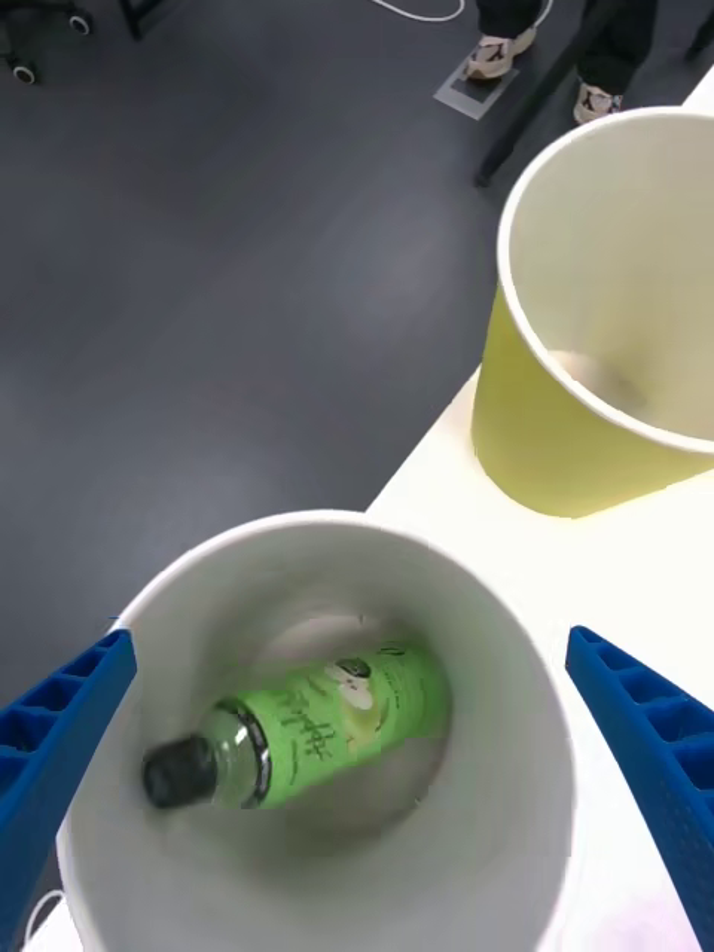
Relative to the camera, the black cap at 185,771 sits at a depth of twelve inches.
